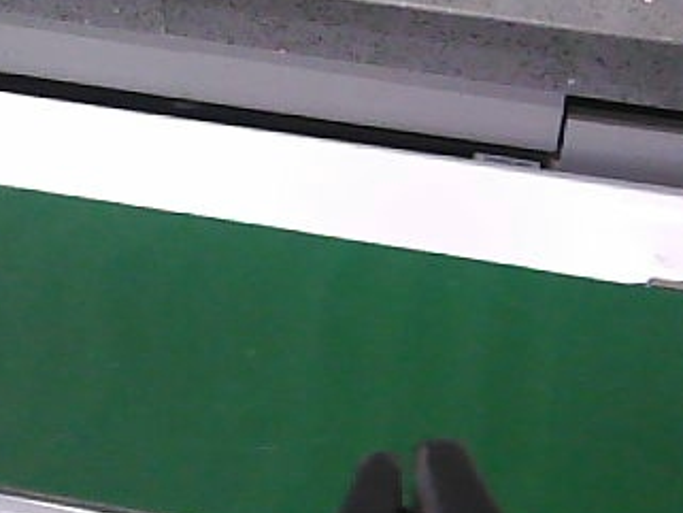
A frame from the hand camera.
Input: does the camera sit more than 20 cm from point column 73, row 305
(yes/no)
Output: yes
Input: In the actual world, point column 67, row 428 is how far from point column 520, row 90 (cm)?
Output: 33.9 cm
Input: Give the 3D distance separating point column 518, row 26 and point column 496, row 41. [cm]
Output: 1.4 cm
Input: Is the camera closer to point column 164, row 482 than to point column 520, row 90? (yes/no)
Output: yes
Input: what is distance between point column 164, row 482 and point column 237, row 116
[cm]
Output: 34.2 cm
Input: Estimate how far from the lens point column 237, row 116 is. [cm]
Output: 63.6 cm
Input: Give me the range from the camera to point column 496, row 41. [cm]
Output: 54.8 cm
